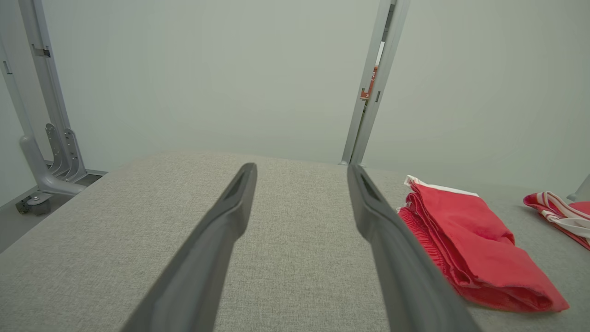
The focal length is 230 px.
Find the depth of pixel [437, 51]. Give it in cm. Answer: 66.1 cm
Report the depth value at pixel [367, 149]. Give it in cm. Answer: 80.4 cm
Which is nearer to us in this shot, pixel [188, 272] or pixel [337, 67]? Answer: pixel [188, 272]
